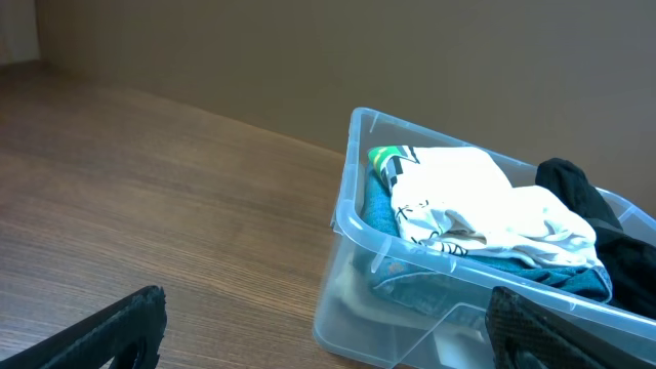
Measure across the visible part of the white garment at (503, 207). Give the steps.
Real span ≈ 14.8 cm
Opposite edges: (391, 189), (584, 220)
Span in the image = √((584 - 391)² + (220 - 189)²) = 195 px
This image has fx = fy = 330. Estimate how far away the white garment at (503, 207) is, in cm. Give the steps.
Depth = focal length × real span / span in the image = 330 × 14.8 / 195 = 25.0 cm
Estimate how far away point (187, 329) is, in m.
0.254
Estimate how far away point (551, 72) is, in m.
0.528
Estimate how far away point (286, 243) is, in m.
0.374
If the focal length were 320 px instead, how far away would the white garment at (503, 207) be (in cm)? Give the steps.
Depth = focal length × real span / span in the image = 320 × 14.8 / 195 = 24.3 cm
